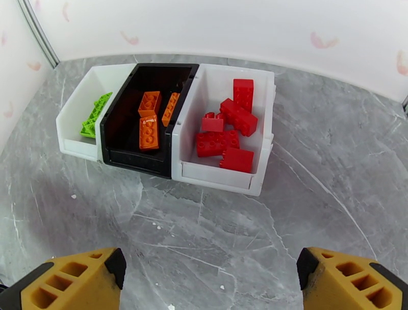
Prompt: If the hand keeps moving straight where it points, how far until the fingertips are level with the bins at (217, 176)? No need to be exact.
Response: Around 7 inches

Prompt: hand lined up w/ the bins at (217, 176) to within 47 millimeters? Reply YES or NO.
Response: NO

